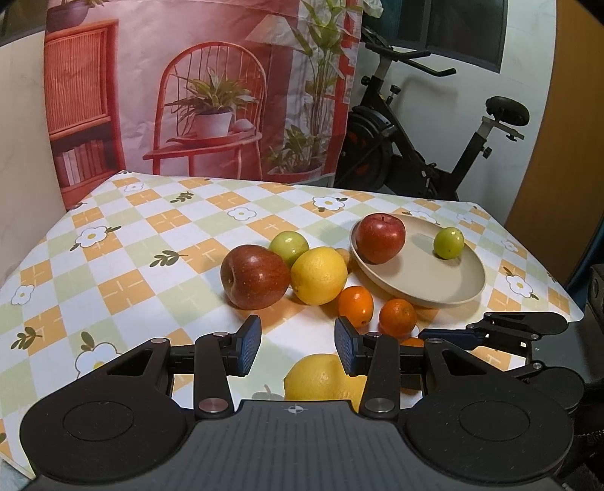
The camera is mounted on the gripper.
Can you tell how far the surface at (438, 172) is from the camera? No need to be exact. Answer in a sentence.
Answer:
The surface at (438, 172) sits about 114 cm away.
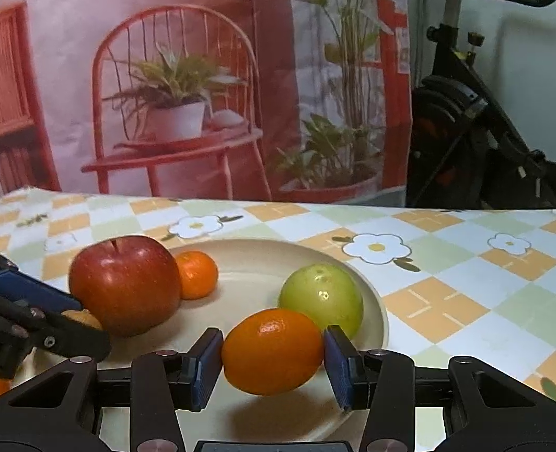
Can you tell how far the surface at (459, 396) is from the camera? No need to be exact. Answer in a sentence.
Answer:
The surface at (459, 396) sits about 7 cm away.
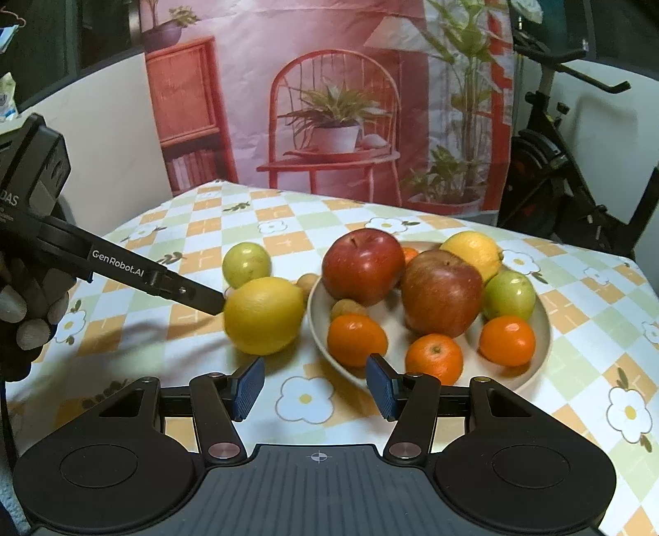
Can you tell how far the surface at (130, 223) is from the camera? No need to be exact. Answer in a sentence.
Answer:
The surface at (130, 223) sits about 51 cm away.
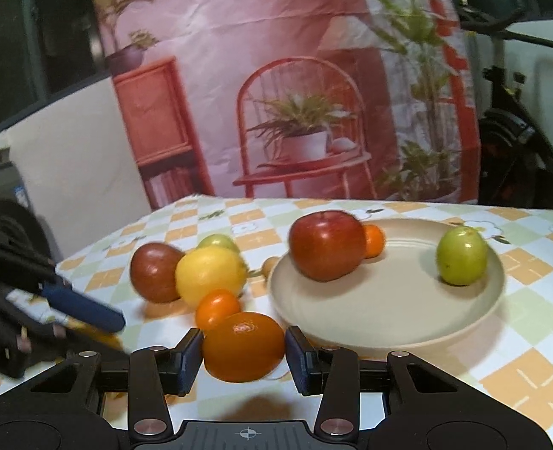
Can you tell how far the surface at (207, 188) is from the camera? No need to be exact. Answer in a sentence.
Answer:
The surface at (207, 188) sits about 97 cm away.
